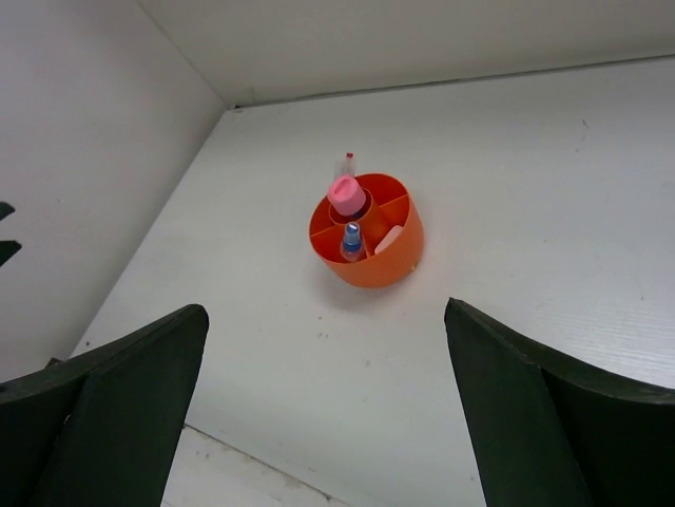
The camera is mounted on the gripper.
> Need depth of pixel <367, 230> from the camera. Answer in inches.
Approximately 21.3 inches.
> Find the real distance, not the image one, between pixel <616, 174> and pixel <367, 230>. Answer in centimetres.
Approximately 33.2 centimetres.
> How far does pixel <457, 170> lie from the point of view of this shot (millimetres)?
Approximately 652 millimetres.
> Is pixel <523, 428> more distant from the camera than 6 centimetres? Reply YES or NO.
YES.
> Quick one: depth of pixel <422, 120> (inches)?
Approximately 29.3 inches.
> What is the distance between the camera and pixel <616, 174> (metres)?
Approximately 0.536 metres.
